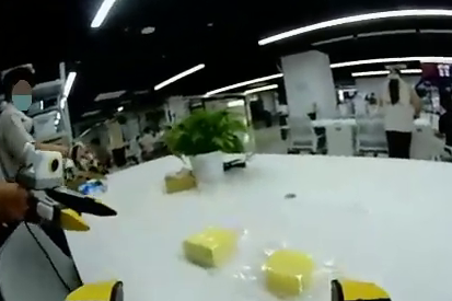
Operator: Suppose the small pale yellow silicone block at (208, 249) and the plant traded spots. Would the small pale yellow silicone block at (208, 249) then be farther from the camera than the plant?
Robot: yes
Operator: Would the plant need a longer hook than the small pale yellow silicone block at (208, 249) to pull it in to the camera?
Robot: yes
